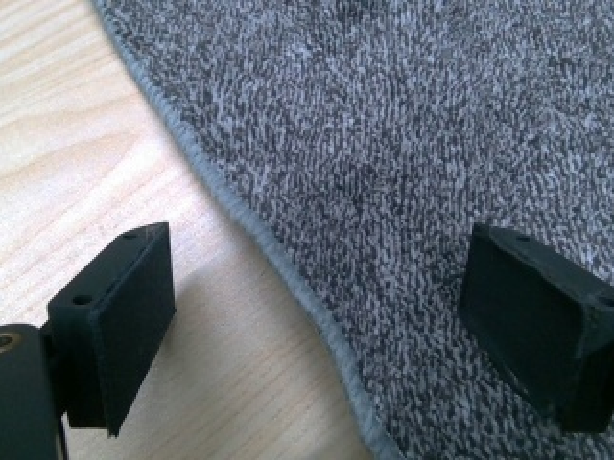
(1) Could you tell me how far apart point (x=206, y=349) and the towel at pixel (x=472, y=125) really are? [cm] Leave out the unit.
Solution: 9.0
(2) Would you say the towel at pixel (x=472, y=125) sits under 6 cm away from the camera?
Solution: No.
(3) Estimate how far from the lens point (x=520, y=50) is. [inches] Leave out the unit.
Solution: 5.0
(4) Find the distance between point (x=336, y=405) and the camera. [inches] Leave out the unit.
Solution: 3.7
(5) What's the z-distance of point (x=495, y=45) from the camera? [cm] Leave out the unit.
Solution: 12.9
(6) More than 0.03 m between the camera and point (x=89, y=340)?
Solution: Yes.
